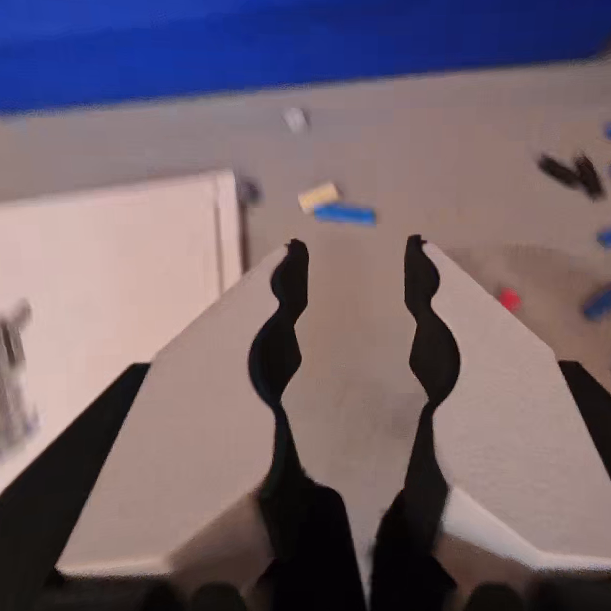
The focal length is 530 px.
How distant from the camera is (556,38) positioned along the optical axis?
185mm

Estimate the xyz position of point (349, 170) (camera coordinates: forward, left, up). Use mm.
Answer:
(216, -20, 55)

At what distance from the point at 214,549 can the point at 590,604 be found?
44mm

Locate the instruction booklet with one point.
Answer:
(36, 294)

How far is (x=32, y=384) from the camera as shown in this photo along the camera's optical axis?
9.05 inches

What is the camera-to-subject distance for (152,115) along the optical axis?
242 mm

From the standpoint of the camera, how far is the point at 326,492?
19.7 centimetres

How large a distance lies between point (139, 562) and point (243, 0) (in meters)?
0.164

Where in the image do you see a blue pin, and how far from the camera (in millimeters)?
(346, 212), 209 millimeters

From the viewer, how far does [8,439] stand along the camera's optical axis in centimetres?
22.8

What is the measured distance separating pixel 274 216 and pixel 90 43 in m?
0.087

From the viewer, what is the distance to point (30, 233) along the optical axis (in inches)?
9.52

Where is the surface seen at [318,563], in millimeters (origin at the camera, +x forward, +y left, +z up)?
(192, -6, -94)

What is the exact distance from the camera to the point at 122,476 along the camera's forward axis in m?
0.077

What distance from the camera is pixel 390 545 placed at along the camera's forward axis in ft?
0.615

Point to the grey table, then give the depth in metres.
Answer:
(415,121), 0.213 metres
